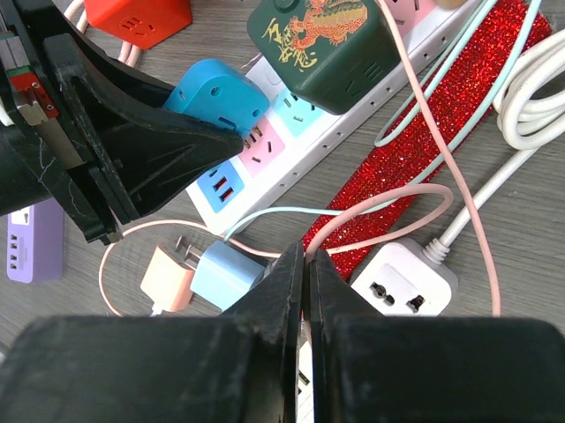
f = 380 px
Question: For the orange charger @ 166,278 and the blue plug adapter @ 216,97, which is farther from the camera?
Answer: Probably the orange charger.

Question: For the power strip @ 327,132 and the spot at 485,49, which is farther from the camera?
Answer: Probably the power strip @ 327,132.

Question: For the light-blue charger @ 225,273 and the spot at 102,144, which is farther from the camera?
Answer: Probably the light-blue charger @ 225,273.

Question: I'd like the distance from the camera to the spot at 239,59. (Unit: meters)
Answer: 0.317 meters, roughly.

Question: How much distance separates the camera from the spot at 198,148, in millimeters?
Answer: Around 222 millimeters.

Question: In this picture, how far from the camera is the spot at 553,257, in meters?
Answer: Around 0.203 meters.

